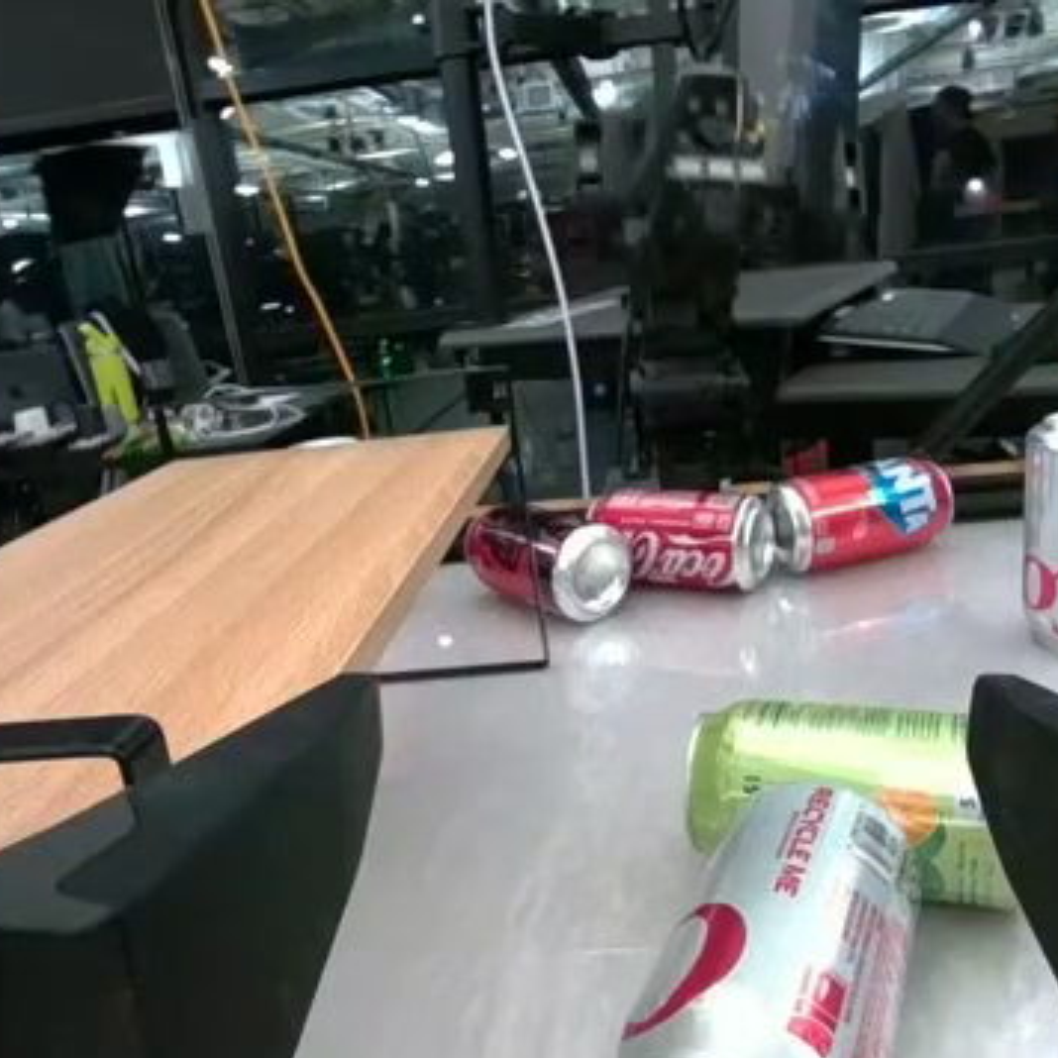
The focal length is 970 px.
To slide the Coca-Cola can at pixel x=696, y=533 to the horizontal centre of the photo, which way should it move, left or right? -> left
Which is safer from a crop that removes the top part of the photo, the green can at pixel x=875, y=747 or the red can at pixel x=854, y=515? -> the green can
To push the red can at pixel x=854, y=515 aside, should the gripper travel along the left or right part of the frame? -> right
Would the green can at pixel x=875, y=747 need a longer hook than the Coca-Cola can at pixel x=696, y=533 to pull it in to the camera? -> no
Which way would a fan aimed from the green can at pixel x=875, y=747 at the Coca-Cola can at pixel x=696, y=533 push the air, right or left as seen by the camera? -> left
